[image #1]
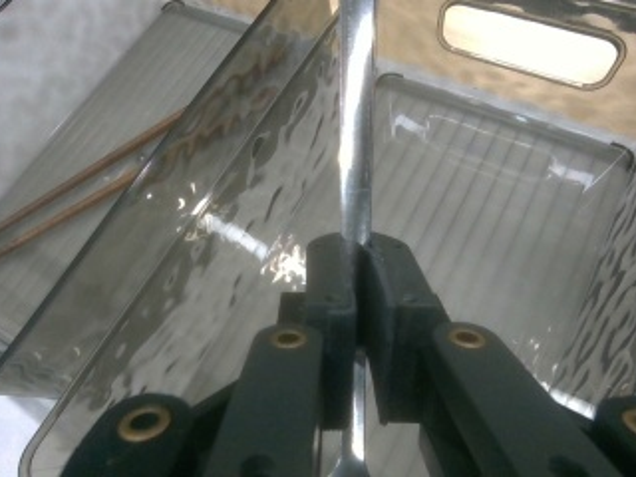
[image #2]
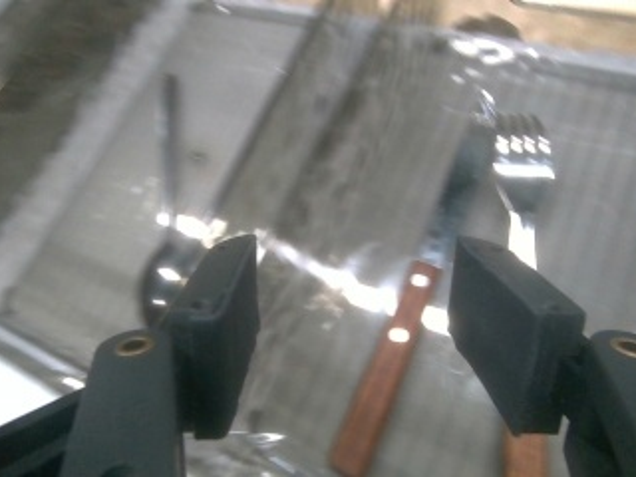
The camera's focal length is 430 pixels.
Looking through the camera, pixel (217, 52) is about 11.8 in away.
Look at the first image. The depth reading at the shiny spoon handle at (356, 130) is 3.7 in.
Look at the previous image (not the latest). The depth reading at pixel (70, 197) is 10.6 in.
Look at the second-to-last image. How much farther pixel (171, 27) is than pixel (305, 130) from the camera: 4.0 in.
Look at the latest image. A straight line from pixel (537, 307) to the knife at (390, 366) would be 5.3 in long.
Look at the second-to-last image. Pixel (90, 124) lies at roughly 11.5 in from the camera.
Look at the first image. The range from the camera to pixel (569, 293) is 8.1 in.
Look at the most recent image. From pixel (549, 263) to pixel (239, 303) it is 6.9 in.
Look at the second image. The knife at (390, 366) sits 7.7 in from the camera.
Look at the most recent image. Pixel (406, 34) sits 8.5 in from the camera.
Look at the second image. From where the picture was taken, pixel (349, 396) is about 7.7 in away.
